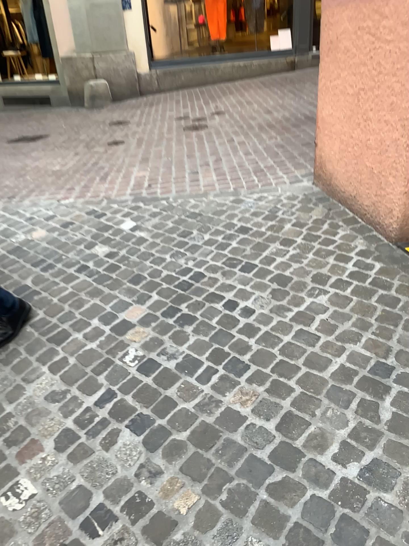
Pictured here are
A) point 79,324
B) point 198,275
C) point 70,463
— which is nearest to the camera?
point 70,463

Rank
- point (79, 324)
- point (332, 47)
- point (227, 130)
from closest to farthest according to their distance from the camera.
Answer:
point (79, 324), point (332, 47), point (227, 130)

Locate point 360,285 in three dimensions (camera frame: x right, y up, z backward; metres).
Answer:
(0.77, -0.09, -2.22)

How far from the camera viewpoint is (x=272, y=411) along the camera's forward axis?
166 centimetres

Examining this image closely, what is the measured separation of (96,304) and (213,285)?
0.63 meters

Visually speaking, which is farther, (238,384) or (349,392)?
(238,384)

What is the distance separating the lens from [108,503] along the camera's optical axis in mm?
1458

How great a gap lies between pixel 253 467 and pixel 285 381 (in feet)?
1.27

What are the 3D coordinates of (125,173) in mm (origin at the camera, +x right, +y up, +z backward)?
(-731, 885, -4266)

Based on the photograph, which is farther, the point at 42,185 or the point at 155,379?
the point at 42,185

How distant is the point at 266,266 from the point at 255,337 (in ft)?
1.89

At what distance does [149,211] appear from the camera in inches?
130

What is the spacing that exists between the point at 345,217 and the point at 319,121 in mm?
643

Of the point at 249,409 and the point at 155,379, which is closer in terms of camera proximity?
the point at 249,409

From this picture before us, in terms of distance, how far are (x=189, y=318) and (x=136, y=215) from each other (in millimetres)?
1314

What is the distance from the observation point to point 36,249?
3057mm

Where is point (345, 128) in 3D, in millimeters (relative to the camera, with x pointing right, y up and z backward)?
(840, 825, -2697)

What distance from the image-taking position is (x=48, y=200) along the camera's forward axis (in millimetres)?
3803

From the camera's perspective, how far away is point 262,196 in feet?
10.8

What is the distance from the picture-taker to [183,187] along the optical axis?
3748 millimetres

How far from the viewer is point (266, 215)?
9.89 ft

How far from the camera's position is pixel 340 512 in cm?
132

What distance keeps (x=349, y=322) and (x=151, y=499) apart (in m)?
1.11
